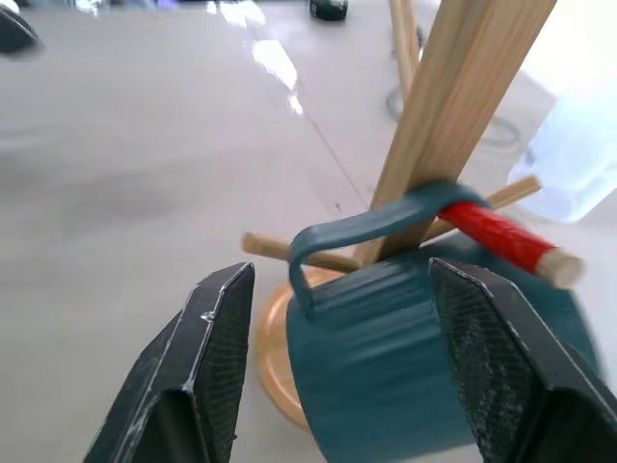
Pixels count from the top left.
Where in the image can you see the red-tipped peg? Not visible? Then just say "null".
<509, 241>
